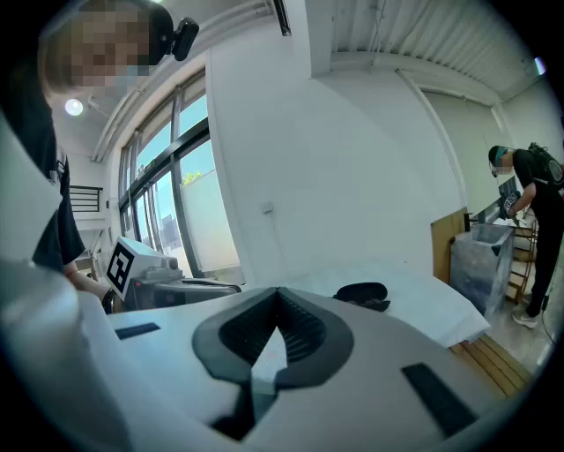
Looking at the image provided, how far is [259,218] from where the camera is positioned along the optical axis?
1054 millimetres

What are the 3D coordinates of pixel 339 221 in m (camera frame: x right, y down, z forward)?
(0.425, -0.015, 0.926)

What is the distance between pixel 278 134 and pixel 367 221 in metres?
0.979

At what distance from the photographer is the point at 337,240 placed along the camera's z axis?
93.7cm

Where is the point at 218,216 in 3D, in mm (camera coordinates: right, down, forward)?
(-733, -76, 1472)

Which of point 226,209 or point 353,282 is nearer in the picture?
point 353,282

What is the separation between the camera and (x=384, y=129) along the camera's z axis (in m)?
0.787

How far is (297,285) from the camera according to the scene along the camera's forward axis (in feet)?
2.093

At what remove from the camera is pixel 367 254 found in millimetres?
886

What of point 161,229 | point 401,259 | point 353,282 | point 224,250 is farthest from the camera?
point 161,229

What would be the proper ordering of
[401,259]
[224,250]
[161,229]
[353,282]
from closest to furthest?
[353,282] < [401,259] < [224,250] < [161,229]

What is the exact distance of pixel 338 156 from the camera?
894mm

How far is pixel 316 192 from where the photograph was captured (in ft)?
3.121

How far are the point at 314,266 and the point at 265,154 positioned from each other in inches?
38.20

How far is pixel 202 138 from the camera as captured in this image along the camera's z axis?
147.3 cm

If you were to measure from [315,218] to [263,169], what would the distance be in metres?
0.571

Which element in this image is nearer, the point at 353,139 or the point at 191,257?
the point at 353,139

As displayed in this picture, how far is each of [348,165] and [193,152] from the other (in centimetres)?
197.1

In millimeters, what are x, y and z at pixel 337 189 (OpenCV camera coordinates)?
(412, -248, 914)

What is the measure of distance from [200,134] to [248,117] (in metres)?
0.905

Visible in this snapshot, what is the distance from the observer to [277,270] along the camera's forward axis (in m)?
1.041

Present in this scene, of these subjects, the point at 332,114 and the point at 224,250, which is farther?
the point at 224,250

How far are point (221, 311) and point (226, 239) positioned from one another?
1540 mm
